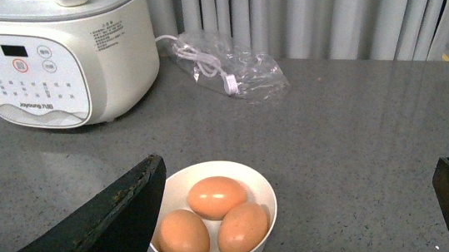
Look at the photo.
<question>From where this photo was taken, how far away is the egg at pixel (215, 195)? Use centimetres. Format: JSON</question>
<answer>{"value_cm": 32.0}</answer>
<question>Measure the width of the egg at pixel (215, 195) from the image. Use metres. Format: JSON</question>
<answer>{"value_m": 0.049}</answer>
